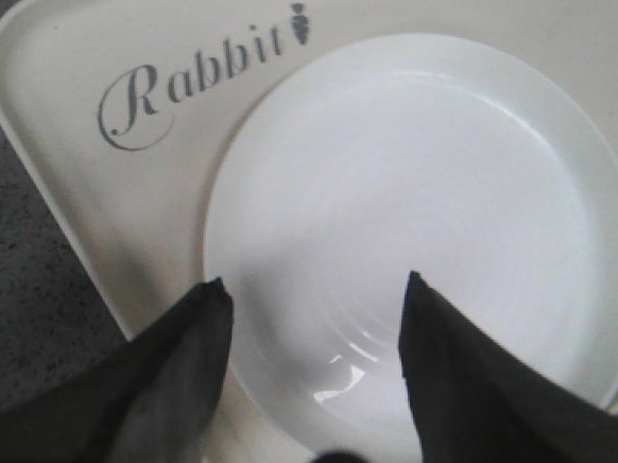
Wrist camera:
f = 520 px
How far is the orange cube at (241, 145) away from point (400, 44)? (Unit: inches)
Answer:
not in this picture
Where in the image do you see a plate, and how far from the camera (in inches)?
Answer:
(425, 238), 8.8 inches
